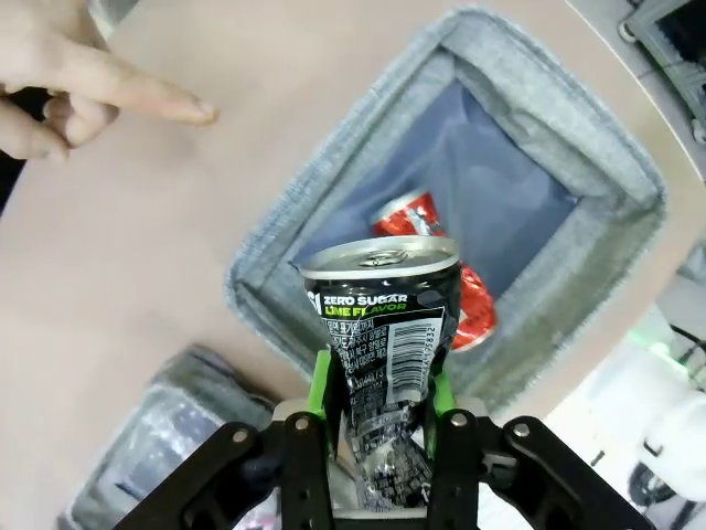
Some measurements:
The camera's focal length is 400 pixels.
depth to the crushed dark blue can seen at (386, 342) ... 11.1cm
distance between pixel (565, 301) and the crushed dark blue can seen at (386, 342) ... 24.0cm
pixel (524, 330) camera distance ... 31.5cm
pixel (586, 69) camera depth ... 30.0cm
viewer distance to pixel (89, 483) ... 33.5cm
pixel (565, 301) camera range ... 29.2cm
3D dist pixel (586, 69) to pixel (437, 184) ... 19.2cm
